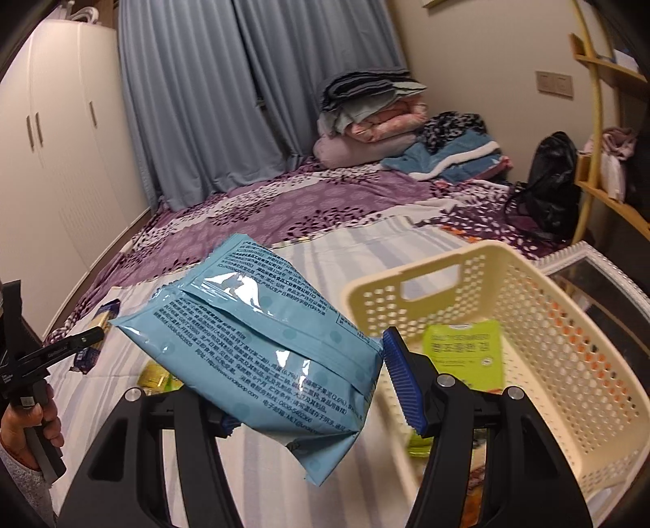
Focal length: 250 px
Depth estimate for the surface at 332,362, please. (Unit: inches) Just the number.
3.3
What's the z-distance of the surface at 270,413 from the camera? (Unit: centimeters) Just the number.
6.7
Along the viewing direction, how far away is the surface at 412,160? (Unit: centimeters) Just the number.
112.0
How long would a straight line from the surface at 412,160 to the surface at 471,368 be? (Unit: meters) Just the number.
1.169
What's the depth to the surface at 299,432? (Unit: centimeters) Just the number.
7.0
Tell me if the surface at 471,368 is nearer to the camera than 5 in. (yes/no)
no
